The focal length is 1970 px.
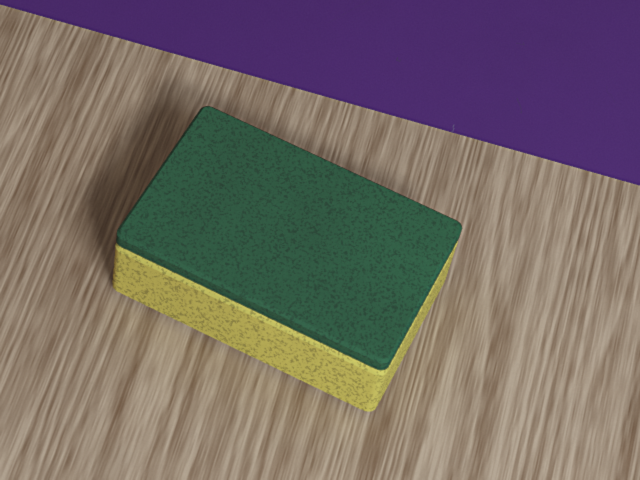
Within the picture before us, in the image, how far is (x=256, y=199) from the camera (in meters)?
0.604

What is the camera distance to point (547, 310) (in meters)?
0.633

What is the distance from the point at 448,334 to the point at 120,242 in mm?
109

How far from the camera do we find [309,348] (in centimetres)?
58.8

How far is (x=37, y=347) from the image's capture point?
0.601 m

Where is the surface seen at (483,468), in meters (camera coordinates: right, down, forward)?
(0.049, 0.069, 0.597)

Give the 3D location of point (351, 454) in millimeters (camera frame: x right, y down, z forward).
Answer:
(9, 65, 594)

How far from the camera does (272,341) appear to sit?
595 mm

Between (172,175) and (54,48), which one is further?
(54,48)

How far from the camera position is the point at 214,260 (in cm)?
58.9

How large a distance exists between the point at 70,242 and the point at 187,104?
0.069 meters

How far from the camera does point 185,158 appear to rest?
0.609 metres

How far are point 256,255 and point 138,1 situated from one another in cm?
13.6

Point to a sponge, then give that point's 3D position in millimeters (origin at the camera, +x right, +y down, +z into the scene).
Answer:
(285,256), at (-10, 5, 593)

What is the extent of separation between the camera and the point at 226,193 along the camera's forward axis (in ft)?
1.981

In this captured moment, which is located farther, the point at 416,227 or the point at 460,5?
the point at 460,5

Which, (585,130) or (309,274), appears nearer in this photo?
(309,274)

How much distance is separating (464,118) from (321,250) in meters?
0.104
